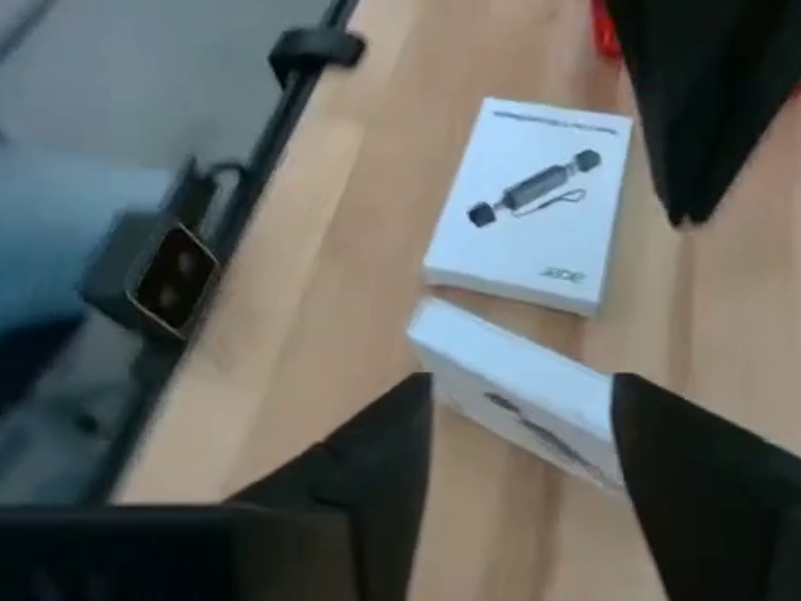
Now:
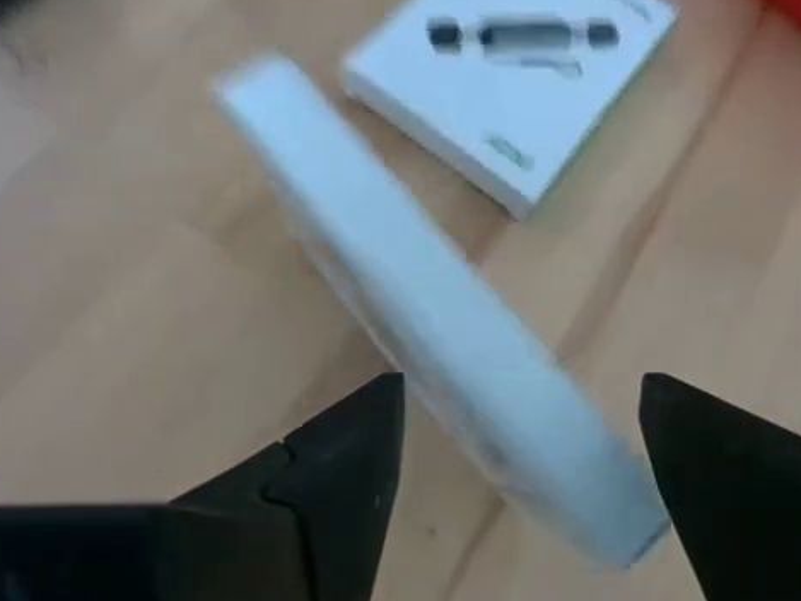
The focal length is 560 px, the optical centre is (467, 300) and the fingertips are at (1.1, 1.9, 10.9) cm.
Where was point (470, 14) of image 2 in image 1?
[494, 193]
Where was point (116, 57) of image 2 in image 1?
[275, 330]
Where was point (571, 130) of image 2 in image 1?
[598, 239]
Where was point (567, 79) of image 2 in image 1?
[577, 202]
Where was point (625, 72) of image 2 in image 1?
[617, 179]
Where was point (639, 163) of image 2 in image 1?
[658, 237]
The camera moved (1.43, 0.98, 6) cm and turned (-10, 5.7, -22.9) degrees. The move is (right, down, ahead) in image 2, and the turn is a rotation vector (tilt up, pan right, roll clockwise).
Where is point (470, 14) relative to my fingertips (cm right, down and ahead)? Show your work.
Match in image 1: (494, 193)
Lens distortion: small
With the camera's turn undone = (494, 193) rotated by (10, -5.7, 22.9) degrees = (501, 99)
Disparity in y = 99 - 14 = 85 px
Pixels from centre = 99 - 300 = -201 px
Depth = (focal length × move down - pixels from centre × move ahead) / disparity = (560 × 0.98 - (-201) × 6) / 85 = (548.8 - (-1206)) / 85 = 1754.8 / 85 = 20.6 cm
Right of the camera = (x - centre x) × depth / focal length = (470 - 467) × 20.6 / 560 = 0.1 cm
Down from the camera = (y - centre y) × depth / focal length = (14 - 300) × 20.6 / 560 = -10.5 cm
Offset = (right, down, depth) - fingertips = (0.1, -10.5, 20.6) - (1.1, 1.9, 10.9) = (-1.0, -12.4, 9.7) cm
Would the fingertips close on that exact spot? no
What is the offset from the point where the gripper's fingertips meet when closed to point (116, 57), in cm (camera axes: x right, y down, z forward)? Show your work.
Match in image 1: (275, 330)
Lens distortion: small
With the camera's turn undone = (275, 330) rotated by (10, -5.7, 22.9) degrees = (231, 140)
Disparity in x = 231 - 116 = 115 px
Pixels from centre = 231 - 467 = -236 px
Depth = (focal length × move right - pixels from centre × move ahead) / disparity = (560 × 1.43 - (-236) × 6) / 115 = (800.8 - (-1416)) / 115 = 2216.8 / 115 = 19.3 cm
Right of the camera ≈ -12.3 cm
Down from the camera ≈ -8.5 cm
Offset = (right, down, depth) - fingertips = (-12.3, -8.5, 19.3) - (1.1, 1.9, 10.9) = (-13.4, -10.4, 8.4) cm
Would the fingertips close on that exact spot? no
